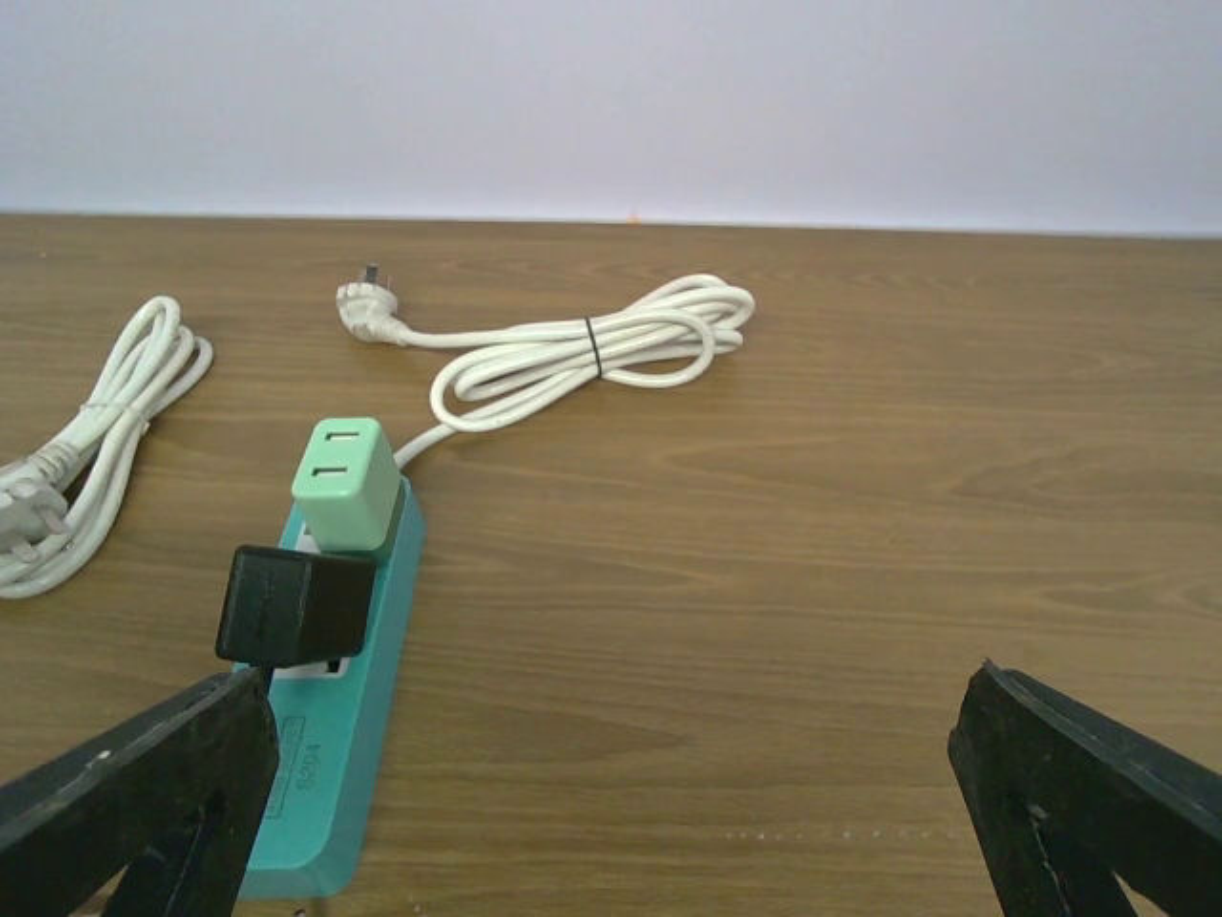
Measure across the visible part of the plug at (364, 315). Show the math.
Actual span ≈ 3.3 cm
Opposite edges: (347, 329), (393, 294)
Apparent span = √((393 - 347)² + (329 - 294)²) = 58 px
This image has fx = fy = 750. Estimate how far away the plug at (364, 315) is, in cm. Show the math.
Depth = focal length × actual span / apparent span = 750 × 3.3 / 58 = 42.7 cm
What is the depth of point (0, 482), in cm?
32.1
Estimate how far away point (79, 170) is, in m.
0.55
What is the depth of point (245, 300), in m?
0.47
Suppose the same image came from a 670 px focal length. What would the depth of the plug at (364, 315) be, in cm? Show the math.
Depth = focal length × actual span / apparent span = 670 × 3.3 / 58 = 38.1 cm
